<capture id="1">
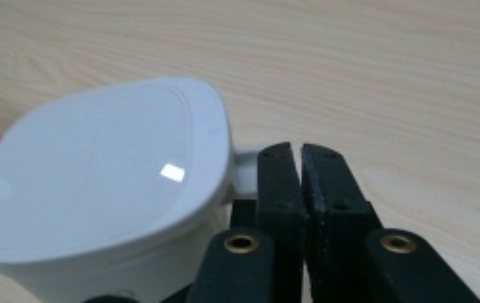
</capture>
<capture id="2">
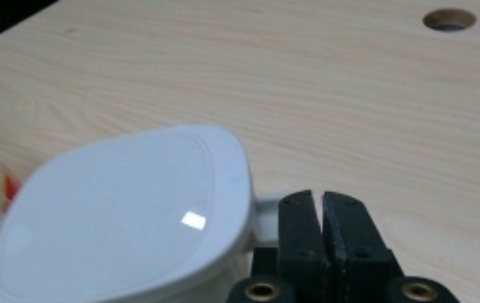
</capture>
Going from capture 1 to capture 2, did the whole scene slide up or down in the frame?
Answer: down
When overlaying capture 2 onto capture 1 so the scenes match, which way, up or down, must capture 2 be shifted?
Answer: up
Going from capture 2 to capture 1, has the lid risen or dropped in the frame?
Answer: risen
